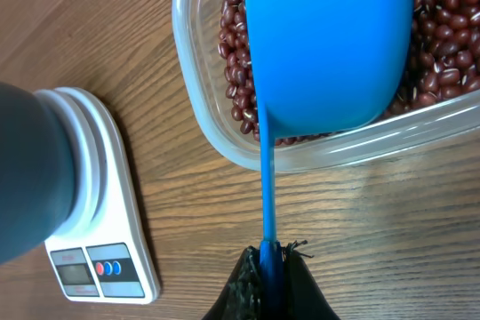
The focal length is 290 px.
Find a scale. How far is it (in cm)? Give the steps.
Pixel: (96, 245)
Edges: (56, 89), (112, 302)
Apparent size = √((112 − 56)² + (302 − 89)²) = 220 px
Real size ≈ 21.2 cm
Distance from the camera = focal length × real size / apparent size = 290 × 21.2 / 220 = 27.9 cm
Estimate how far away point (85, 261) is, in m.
0.292
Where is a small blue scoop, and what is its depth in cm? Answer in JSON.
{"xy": [329, 44], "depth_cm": 9.4}
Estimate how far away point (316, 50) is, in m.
0.094
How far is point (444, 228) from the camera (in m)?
0.158
